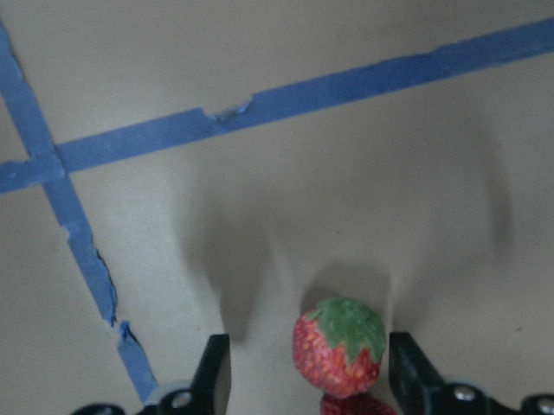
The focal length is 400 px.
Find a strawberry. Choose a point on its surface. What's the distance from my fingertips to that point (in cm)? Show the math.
Where the fingertips would meet: at (308, 353), depth ≈ 16.0 cm
Strawberry: at (339, 339), depth ≈ 13.1 cm
Ahead = object depth - fingertip depth = 13.1 - 16.0 = -2.9 cm
Right of the fingertips ≈ 0.8 cm
Down from the fingertips ≈ -1.5 cm
Distance = √(ahead² + right² + down²) = √((-2.9)² + 0.8² + (-1.5)²) = 3.4 cm
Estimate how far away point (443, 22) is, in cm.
12.1
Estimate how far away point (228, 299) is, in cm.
15.0
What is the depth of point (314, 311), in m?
0.141
